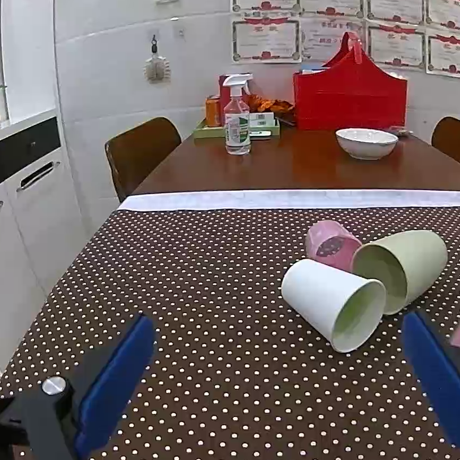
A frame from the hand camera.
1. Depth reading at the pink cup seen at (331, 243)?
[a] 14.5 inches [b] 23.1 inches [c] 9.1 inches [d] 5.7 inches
a
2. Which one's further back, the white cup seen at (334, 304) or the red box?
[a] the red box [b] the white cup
a
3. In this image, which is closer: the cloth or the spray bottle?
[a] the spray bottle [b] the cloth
b
